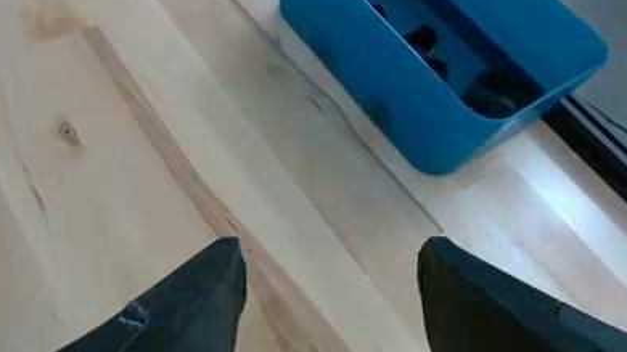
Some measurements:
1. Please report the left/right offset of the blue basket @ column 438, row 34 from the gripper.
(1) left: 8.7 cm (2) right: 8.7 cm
(2) right: 8.7 cm
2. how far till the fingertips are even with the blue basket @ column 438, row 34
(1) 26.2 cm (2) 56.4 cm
(1) 26.2 cm
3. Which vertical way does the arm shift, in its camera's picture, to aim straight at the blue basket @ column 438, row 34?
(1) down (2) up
(2) up
